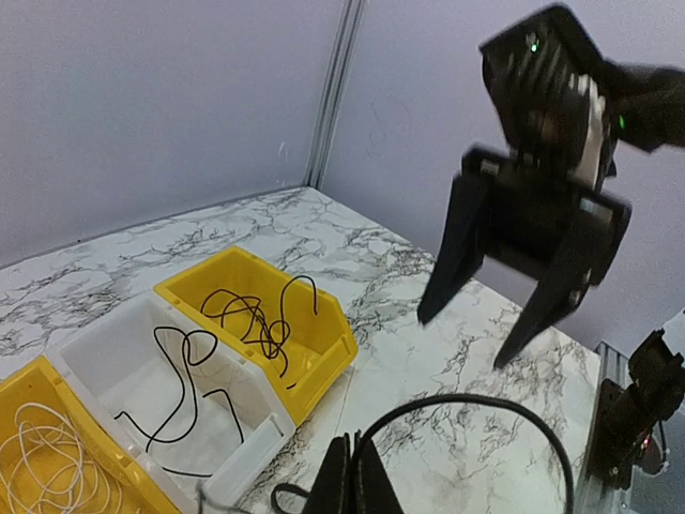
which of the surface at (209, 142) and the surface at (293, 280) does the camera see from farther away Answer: surface at (209, 142)
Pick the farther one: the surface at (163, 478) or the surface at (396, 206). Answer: surface at (396, 206)
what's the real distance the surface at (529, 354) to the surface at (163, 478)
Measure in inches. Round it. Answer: 19
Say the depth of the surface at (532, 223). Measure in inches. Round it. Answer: 7
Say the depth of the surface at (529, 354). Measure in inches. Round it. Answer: 19
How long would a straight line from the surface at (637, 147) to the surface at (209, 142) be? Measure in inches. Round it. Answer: 24
